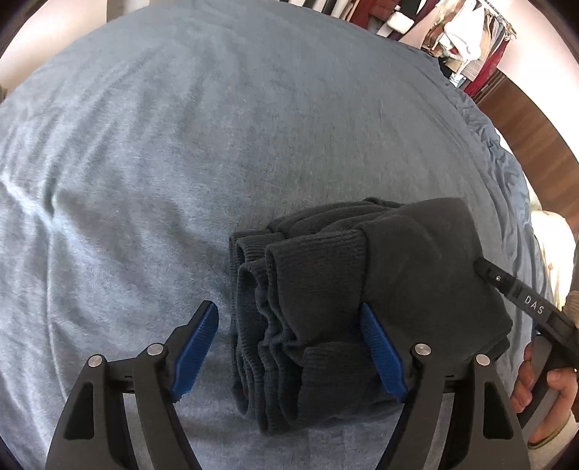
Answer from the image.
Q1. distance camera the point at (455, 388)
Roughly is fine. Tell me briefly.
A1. Somewhere near 5 centimetres.

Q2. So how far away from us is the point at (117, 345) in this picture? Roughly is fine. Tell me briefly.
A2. 9 centimetres, roughly.

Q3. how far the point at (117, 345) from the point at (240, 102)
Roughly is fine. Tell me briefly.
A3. Close to 23 centimetres.

